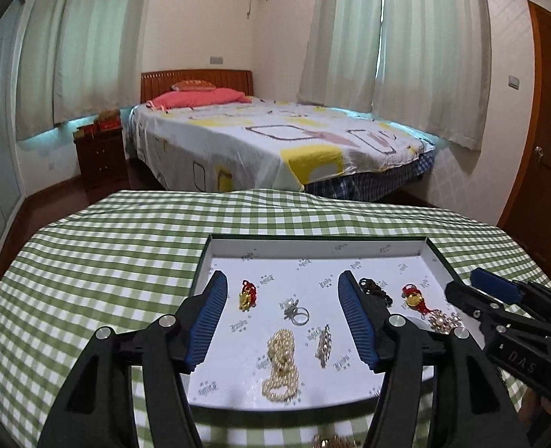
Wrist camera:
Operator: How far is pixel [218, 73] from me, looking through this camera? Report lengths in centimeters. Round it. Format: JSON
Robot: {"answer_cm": 218}
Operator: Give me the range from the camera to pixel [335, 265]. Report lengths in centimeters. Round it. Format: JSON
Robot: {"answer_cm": 31}
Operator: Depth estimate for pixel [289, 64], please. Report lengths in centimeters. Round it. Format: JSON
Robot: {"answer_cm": 203}
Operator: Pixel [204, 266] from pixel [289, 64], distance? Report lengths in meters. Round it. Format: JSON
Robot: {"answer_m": 2.48}
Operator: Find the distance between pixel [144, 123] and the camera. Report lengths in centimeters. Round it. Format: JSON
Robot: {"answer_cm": 135}
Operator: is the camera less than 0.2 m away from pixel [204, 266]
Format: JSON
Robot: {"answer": false}
